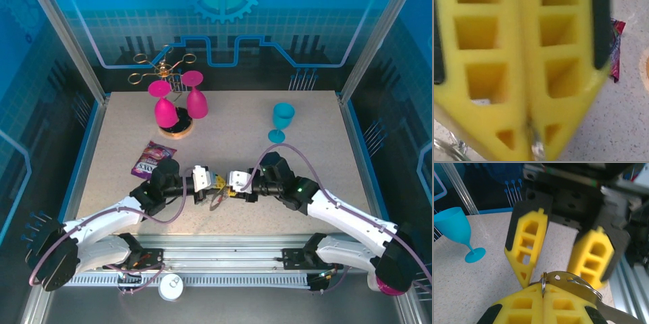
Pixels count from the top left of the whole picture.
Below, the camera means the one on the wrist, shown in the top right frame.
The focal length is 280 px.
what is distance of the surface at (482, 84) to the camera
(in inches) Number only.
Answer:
2.9
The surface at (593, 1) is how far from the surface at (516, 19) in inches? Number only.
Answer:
0.9
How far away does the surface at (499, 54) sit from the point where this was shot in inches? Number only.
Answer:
2.6
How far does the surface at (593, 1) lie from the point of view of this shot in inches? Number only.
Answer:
3.0
